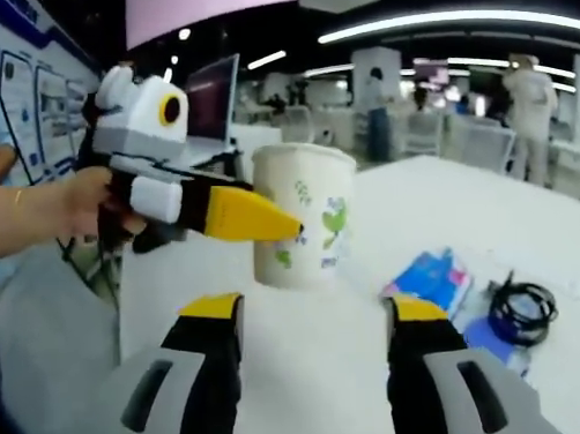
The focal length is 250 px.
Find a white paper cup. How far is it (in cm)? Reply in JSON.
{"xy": [306, 179], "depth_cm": 13.1}
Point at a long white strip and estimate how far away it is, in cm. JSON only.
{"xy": [419, 19], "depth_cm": 306.1}
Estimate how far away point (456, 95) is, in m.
3.30
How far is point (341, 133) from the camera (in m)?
4.35
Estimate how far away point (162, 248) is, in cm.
42.6
